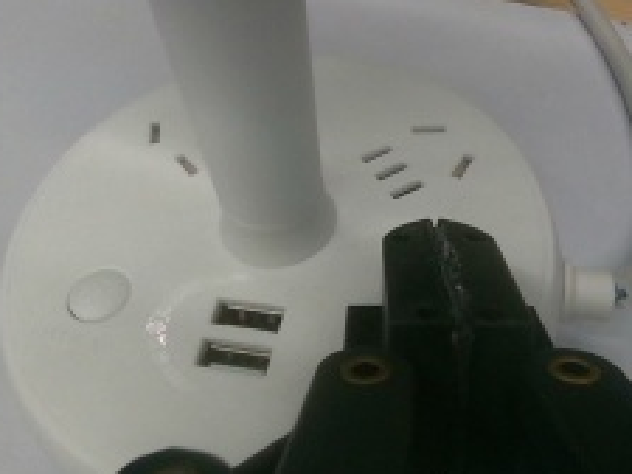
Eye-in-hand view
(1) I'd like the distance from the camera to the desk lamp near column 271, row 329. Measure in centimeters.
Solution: approximately 11.7 centimetres
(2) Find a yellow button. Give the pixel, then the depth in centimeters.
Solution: I can't tell, because I don't see any yellow button.
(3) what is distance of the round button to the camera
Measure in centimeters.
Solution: approximately 12.6 centimetres
